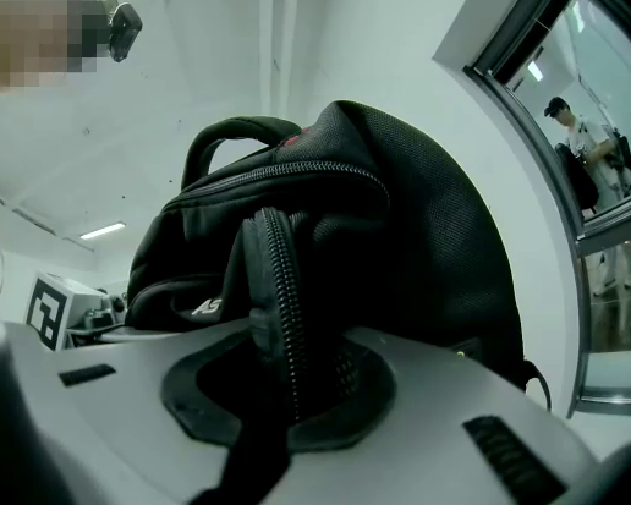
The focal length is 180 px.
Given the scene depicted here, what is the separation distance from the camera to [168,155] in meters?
1.95

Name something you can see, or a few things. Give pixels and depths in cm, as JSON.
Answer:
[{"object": "backpack", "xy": [411, 225], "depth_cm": 10.9}]

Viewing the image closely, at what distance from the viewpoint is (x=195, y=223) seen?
113mm

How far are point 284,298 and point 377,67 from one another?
124.3 cm

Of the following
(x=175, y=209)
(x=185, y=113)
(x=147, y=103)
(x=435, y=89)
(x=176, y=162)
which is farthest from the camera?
(x=176, y=162)

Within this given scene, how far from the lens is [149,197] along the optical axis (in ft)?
8.25

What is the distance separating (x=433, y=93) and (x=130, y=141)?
10.106 ft

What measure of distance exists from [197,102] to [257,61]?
838mm

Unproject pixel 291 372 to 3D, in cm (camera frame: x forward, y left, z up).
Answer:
(7.9, 1.0, -5.6)

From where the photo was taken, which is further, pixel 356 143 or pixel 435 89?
pixel 435 89

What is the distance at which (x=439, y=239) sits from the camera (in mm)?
106

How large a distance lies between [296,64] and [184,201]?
2106 mm

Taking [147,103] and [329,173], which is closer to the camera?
[329,173]

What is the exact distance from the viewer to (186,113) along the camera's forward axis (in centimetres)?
150.0

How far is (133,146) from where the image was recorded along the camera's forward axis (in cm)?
148.7

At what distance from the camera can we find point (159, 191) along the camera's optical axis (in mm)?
2513

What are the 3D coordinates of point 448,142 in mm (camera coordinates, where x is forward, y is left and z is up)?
(611, -563, 428)

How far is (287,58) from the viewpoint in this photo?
98.3 centimetres
